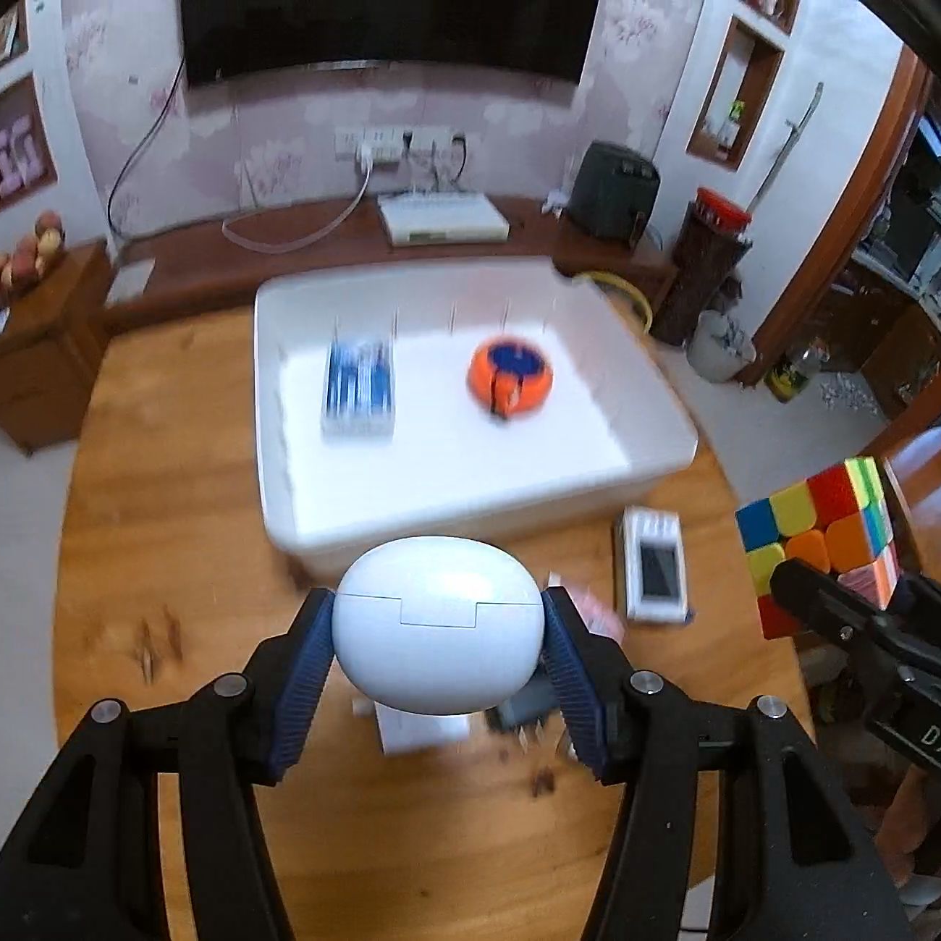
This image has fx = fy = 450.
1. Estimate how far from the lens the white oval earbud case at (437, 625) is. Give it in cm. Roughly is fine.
9
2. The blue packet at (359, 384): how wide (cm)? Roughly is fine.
5
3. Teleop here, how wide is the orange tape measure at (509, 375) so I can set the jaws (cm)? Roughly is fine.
7
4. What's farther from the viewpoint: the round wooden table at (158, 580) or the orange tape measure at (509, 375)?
orange tape measure
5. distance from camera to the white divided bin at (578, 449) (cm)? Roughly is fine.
38
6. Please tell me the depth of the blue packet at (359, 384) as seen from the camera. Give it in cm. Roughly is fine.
35
